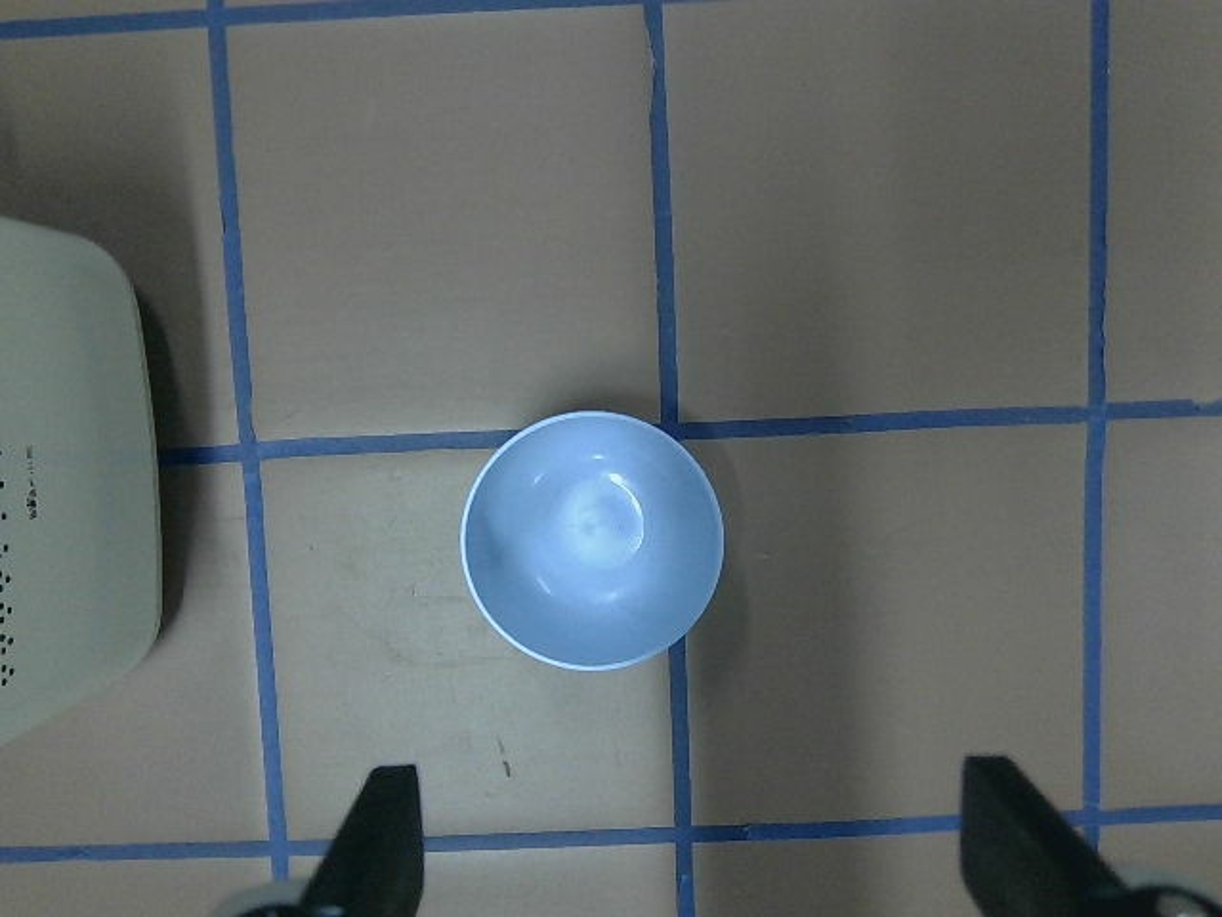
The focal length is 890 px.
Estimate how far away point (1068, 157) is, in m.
0.490
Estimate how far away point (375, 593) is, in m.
0.518
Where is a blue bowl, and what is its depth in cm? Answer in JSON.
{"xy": [592, 520], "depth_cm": 50.9}
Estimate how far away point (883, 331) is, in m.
0.500
